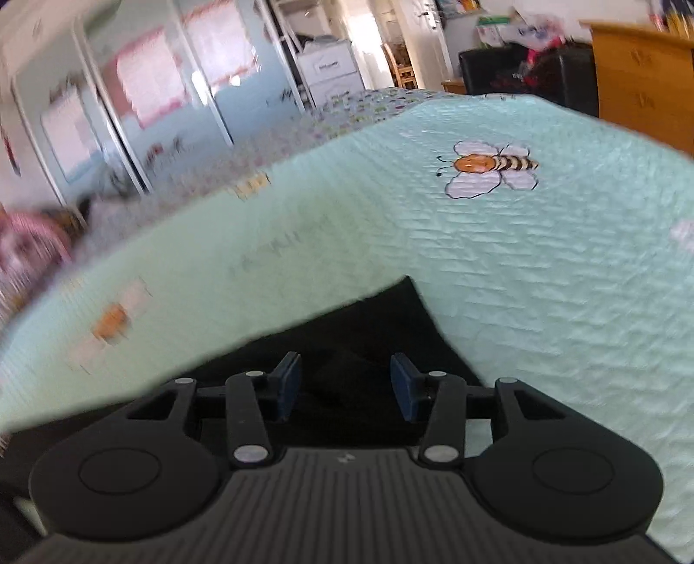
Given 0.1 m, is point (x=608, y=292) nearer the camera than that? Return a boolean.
False

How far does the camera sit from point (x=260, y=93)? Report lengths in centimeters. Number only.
184.6

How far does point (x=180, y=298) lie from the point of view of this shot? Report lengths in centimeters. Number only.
33.5

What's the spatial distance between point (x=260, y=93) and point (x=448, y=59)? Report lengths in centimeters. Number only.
136.1

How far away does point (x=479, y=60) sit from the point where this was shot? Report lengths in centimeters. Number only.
114.1

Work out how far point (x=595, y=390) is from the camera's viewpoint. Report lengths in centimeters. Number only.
12.1

